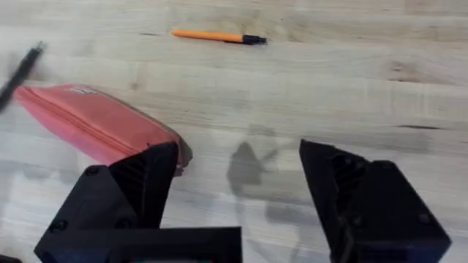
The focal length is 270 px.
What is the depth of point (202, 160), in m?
0.39
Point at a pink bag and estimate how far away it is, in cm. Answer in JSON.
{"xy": [103, 127], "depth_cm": 32.5}
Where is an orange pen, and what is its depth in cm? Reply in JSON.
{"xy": [247, 39], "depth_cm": 37.8}
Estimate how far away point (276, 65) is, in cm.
38.3
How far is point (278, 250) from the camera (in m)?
0.36
